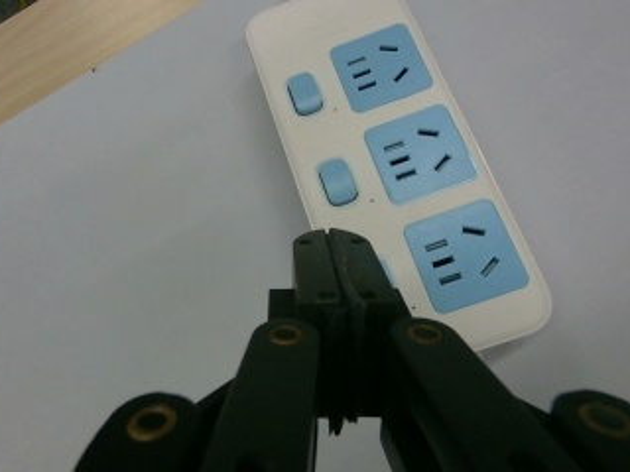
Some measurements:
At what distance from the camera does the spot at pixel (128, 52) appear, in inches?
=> 9.1 inches
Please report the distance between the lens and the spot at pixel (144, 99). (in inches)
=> 8.7 inches
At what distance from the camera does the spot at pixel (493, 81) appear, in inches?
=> 8.1 inches
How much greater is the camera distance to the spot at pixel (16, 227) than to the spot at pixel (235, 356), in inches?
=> 1.1 inches
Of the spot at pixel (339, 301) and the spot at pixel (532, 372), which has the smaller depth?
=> The spot at pixel (339, 301)
